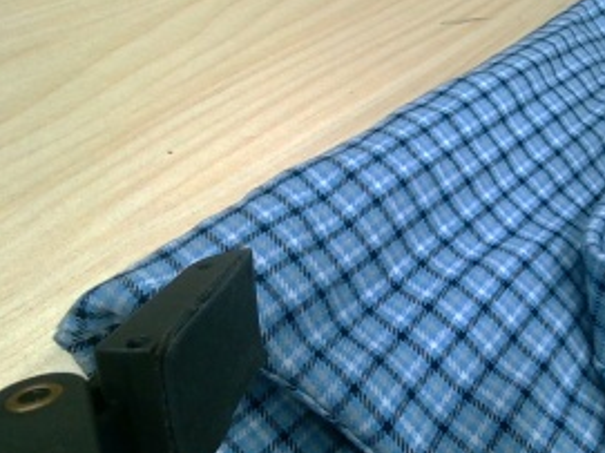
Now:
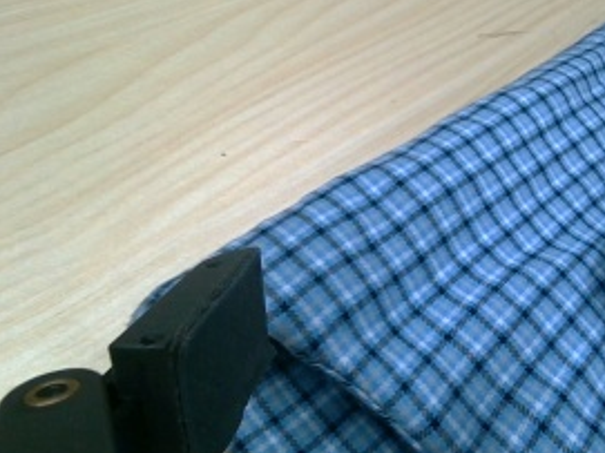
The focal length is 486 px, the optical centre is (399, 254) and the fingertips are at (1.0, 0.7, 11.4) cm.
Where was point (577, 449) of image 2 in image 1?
[540, 448]
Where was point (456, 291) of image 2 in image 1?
[412, 286]
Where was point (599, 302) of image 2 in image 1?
[565, 291]
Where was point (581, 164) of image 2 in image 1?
[546, 149]
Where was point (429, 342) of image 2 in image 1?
[382, 342]
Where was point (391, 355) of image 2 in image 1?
[340, 357]
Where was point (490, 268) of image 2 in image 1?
[448, 262]
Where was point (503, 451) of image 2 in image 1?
out of view
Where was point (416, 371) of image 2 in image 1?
[366, 372]
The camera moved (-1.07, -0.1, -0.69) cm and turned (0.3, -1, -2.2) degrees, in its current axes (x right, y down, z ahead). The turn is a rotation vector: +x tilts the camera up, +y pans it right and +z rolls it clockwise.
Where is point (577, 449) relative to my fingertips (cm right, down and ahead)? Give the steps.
In image 1: (540, 448)
Lens distortion: small
Corrected for the turn = (540, 448) rotated by (-0.3, 1, 2.2) degrees = (542, 457)
Shift in x = 542 - 577 = -35 px
Pixels from centre = 542 - 399 = 143 px
Depth = (focal length × move right - pixels from centre × move ahead) / shift = (486 × (-1.07) - 143 × (-0.69)) / (-35) = (-520.02 - (-98.67)) / (-35) = -421.35 / (-35) = 12.0 cm
Right of the camera = (x - centre x) × depth / focal length = (577 - 399) × 12.0 / 486 = 4.4 cm
Down from the camera = (y - centre y) × depth / focal length = (449 - 254) × 12.0 / 486 = 4.8 cm
From the fingertips = (right, down, depth) - fingertips = (4.4, 4.8, 12.0) - (1.0, 0.7, 11.4) = (3.4, 4.1, 0.6) cm
Between the fingers? no
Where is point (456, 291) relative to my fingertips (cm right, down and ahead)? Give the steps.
In image 1: (412, 286)
Lens distortion: small
Corrected for the turn = (412, 286) rotated by (-0.3, 1, 2.2) degrees = (419, 289)
Shift in x = 419 - 456 = -37 px
Pixels from centre = 419 - 399 = 20 px
Depth = (focal length × move right - pixels from centre × move ahead) / shift = (486 × (-1.07) - 20 × (-0.69)) / (-37) = (-520.02 - (-13.8)) / (-37) = -506.22 / (-37) = 13.7 cm
Right of the camera = (x - centre x) × depth / focal length = (456 - 399) × 13.7 / 486 = 1.6 cm
Down from the camera = (y - centre y) × depth / focal length = (291 - 254) × 13.7 / 486 = 1.0 cm
From the fingertips = (right, down, depth) - fingertips = (1.6, 1.0, 13.7) - (1.0, 0.7, 11.4) = (0.6, 0.3, 2.3) cm
Between the fingers? no
